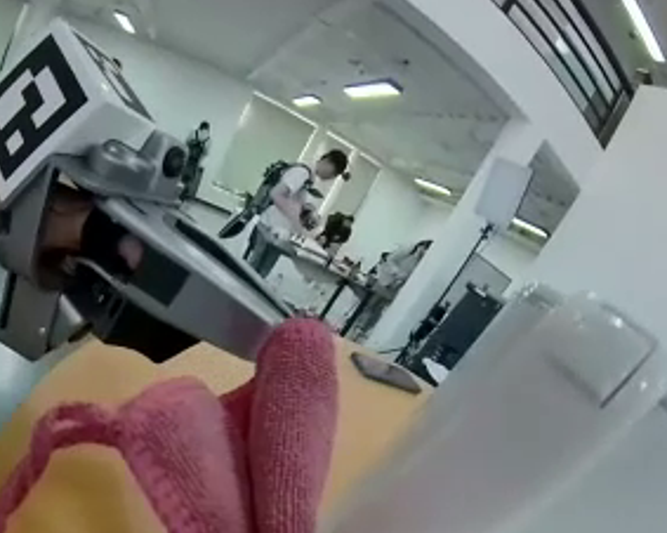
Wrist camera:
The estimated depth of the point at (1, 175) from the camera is 118 millimeters.
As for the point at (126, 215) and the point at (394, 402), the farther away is the point at (394, 402).
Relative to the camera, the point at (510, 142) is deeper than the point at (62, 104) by 3079 millimeters.
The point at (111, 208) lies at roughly 136 millimeters from the camera.
